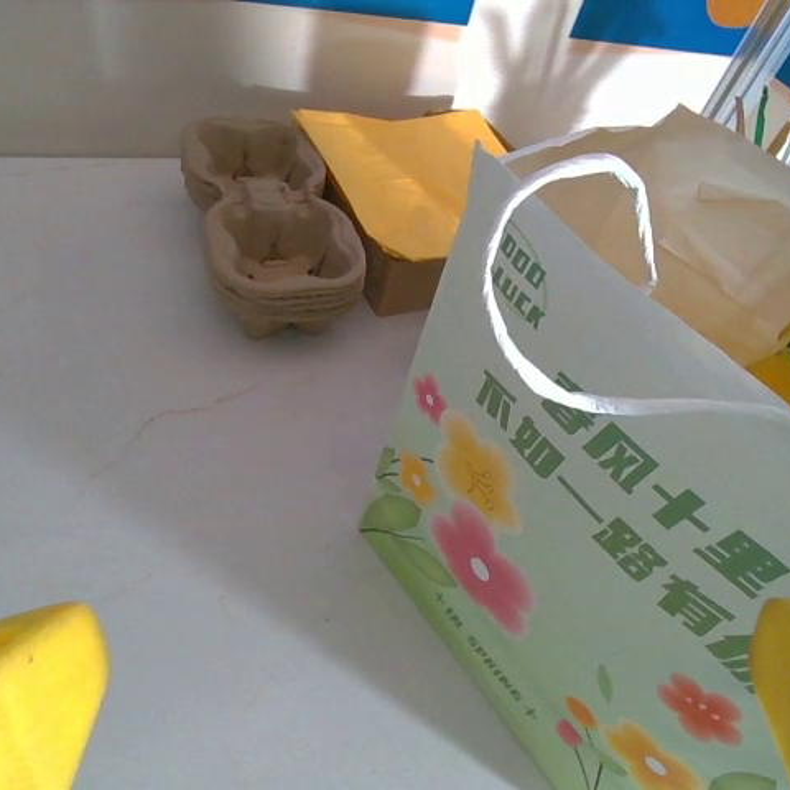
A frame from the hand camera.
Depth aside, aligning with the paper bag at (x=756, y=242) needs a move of thirteen centimetres to the right and one centimetre up.
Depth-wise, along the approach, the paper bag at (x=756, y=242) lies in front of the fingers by nineteen centimetres.
